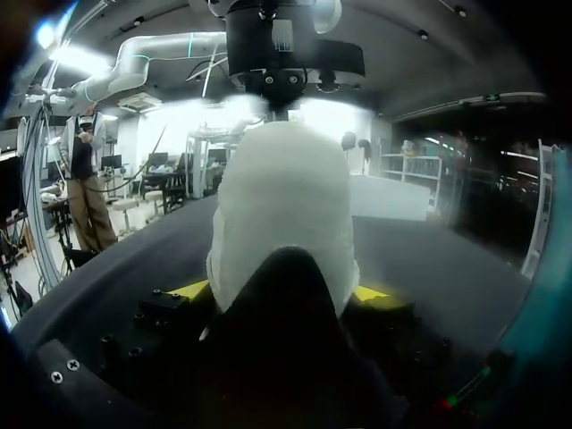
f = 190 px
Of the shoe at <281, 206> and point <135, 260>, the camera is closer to the shoe at <281, 206>.
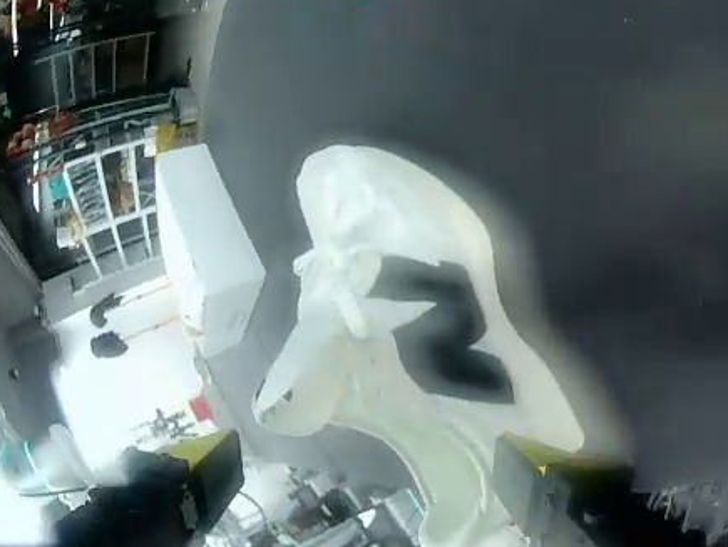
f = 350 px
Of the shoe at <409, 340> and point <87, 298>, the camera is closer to the shoe at <409, 340>.
